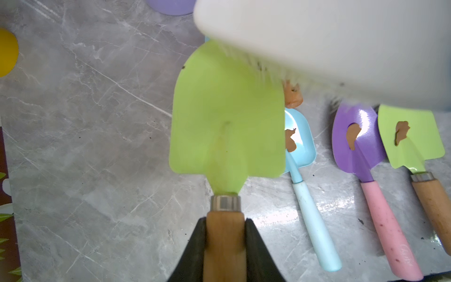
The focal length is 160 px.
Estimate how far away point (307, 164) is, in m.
0.22
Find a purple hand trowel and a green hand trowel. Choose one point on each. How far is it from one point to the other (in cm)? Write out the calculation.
Purple hand trowel: at (357, 147), depth ~ 21.6 cm
Green hand trowel: at (227, 135), depth ~ 10.1 cm
Offset across the image ~ 18.1 cm
Depth offset = 21.6 - 10.1 = 11.5 cm
Straight-line distance = sqrt(offset across the image**2 + depth offset**2) = sqrt(18.1**2 + 11.5**2) = 21.4 cm
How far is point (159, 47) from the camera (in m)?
0.26
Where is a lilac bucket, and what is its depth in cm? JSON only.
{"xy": [171, 10], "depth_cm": 25.3}
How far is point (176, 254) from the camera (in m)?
0.24
